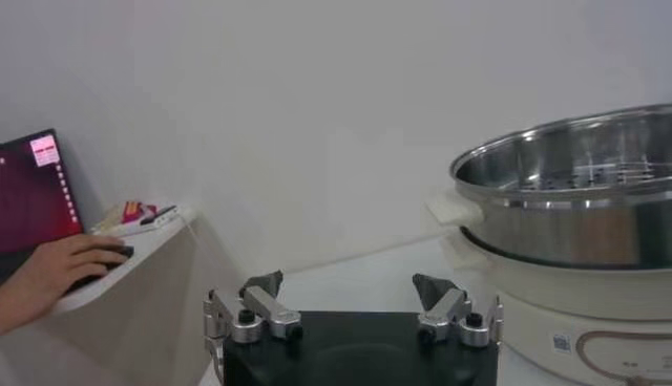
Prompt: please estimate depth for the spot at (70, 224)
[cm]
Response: 75.5 cm

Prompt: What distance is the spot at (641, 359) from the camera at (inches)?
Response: 12.4 in

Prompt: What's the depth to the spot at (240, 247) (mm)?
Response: 795 mm

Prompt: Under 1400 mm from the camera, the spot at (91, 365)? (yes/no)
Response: yes

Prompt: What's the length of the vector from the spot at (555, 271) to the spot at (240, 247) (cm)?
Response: 64.3 cm

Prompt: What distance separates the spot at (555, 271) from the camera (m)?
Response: 0.315 m

